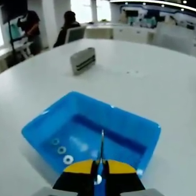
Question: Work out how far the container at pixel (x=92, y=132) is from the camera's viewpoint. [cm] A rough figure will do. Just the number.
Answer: 21

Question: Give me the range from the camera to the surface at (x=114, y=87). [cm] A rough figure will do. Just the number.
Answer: 33

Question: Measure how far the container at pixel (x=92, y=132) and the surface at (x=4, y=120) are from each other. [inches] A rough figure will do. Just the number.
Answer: 9

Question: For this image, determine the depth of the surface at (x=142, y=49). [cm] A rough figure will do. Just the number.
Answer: 66

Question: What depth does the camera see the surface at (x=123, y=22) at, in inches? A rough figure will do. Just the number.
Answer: 178

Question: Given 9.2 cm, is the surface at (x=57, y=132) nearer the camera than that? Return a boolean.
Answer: False

